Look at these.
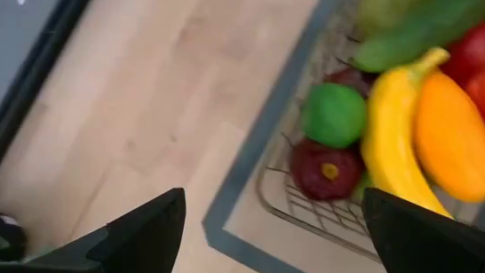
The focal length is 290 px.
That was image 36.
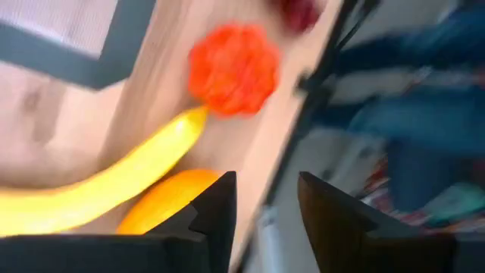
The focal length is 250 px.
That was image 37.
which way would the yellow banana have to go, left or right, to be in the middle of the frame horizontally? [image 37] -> right
